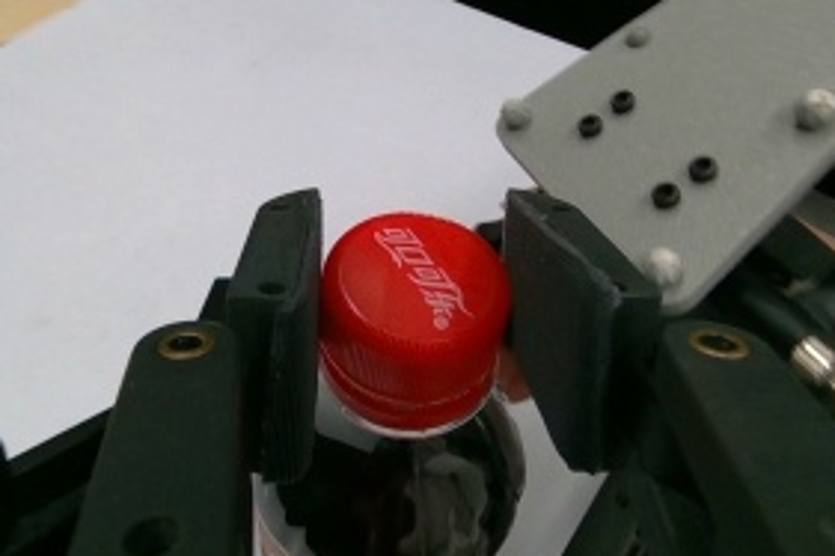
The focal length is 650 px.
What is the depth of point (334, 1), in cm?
52.2
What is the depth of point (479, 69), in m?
0.475
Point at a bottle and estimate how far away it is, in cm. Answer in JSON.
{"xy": [387, 524], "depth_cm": 12.9}
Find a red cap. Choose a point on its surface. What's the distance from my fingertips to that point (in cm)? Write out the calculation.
Where the fingertips would meet: at (426, 252), depth ≈ 11.2 cm
Red cap: at (414, 280), depth ≈ 9.8 cm
Ahead = object depth - fingertip depth = 9.8 - 11.2 = -1.4 cm
Right of the fingertips ≈ -0.3 cm
Down from the fingertips ≈ 0.4 cm
Straight-line distance = √(ahead² + right² + down²) = √((-1.4)² + (-0.3)² + 0.4²) = 1.5 cm
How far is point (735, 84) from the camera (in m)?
0.110
